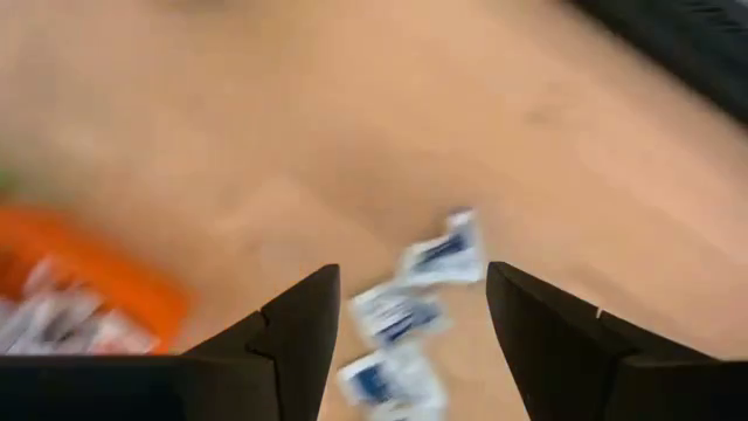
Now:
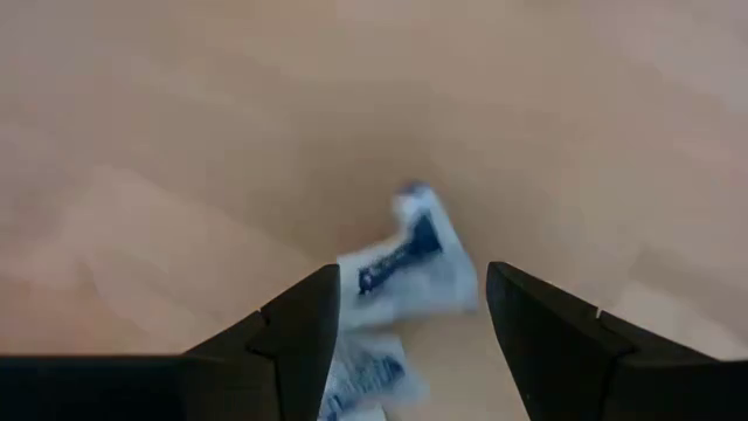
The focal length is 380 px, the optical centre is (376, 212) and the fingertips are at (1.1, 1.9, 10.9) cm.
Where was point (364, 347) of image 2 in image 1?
[412, 299]
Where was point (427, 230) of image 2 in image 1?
[462, 237]
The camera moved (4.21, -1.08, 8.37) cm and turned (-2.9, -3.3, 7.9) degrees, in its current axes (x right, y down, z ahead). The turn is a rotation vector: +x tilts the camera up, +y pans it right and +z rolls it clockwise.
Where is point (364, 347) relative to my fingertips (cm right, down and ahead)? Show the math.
In image 1: (412, 299)
Lens distortion: small
With the camera's turn undone = (412, 299) rotated by (2.9, 3.3, -7.9) degrees = (444, 272)
Disparity in x = 444 - 364 = 80 px
Pixels from centre = 444 - 376 = 68 px
Depth = (focal length · move right - pixels from centre · move ahead) / disparity = (380 · 4.21 - 68 · 8.37) / 80 = (1599.8 - 569.16) / 80 = 1030.64 / 80 = 12.9 cm
Right of the camera = (x - centre x) · depth / focal length = (364 - 376) · 12.9 / 380 = -0.4 cm
Down from the camera = (y - centre y) · depth / focal length = (347 - 212) · 12.9 / 380 = 4.6 cm
Offset = (right, down, depth) - fingertips = (-0.4, 4.6, 12.9) - (1.1, 1.9, 10.9) = (-1.5, 2.7, 2.0) cm
Between the fingers? no
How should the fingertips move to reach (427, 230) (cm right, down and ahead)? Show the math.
In image 1: (462, 237)
Lens distortion: small
With the camera's turn undone = (462, 237) rotated by (2.9, 3.3, -7.9) degrees = (486, 204)
Disparity in x = 486 - 427 = 59 px
Pixels from centre = 486 - 376 = 110 px
Depth = (focal length · move right - pixels from centre · move ahead) / disparity = (380 · 4.21 - 110 · 8.37) / 59 = (1599.8 - 920.7) / 59 = 679.1 / 59 = 11.5 cm
Right of the camera = (x - centre x) · depth / focal length = (427 - 376) · 11.5 / 380 = 1.5 cm
Down from the camera = (y - centre y) · depth / focal length = (230 - 212) · 11.5 / 380 = 0.5 cm
Offset = (right, down, depth) - fingertips = (1.5, 0.5, 11.5) - (1.1, 1.9, 10.9) = (0.4, -1.4, 0.6) cm
Between the fingers? maybe
